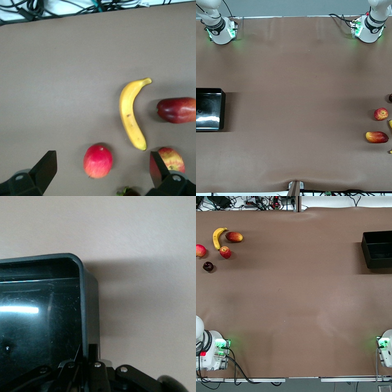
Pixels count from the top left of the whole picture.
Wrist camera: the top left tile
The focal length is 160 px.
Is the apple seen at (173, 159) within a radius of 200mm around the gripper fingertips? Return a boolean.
false
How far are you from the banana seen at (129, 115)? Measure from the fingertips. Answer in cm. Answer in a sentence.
The banana seen at (129, 115) is located 24.3cm from the end effector's fingertips.
